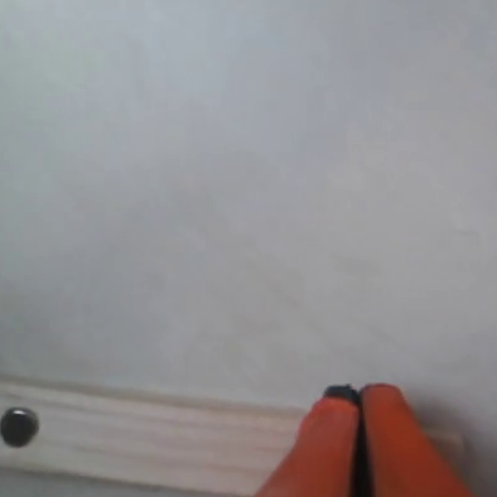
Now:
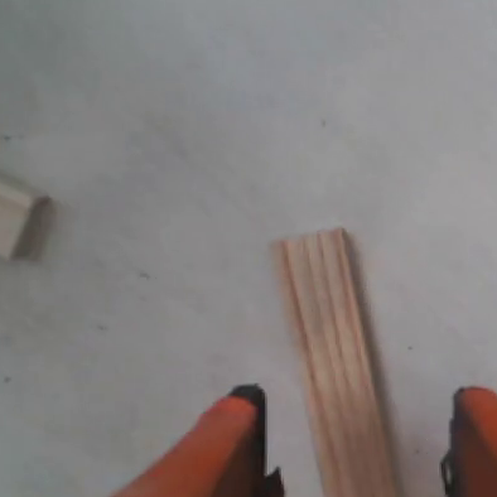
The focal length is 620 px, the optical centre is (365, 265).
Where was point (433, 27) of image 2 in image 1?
out of view
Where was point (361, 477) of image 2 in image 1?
out of view
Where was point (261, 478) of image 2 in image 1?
on the gripper
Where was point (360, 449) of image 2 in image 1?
out of view
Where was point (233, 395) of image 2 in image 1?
on the gripper
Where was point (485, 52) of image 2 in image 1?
out of view
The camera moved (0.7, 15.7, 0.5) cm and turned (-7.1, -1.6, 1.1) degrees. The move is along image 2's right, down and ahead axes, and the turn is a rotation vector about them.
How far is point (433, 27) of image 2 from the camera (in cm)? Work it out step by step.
Match in image 1: out of view, so can't triangulate
Depth: about 14.5 cm
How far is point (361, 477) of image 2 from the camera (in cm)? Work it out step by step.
Match in image 1: out of view, so can't triangulate
Depth: about 16.0 cm
